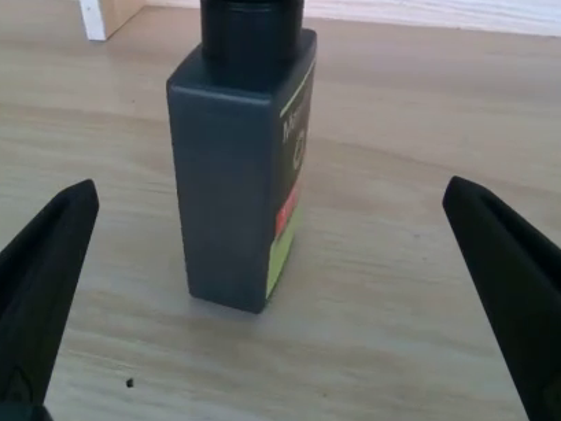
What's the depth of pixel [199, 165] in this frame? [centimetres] 14.1 centimetres
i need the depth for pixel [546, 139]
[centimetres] 30.3 centimetres
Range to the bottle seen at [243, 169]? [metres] 0.139 metres
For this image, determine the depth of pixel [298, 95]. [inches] 5.6 inches
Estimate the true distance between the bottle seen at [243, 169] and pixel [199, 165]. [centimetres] 1.5 centimetres
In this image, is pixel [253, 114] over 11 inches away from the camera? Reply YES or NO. NO
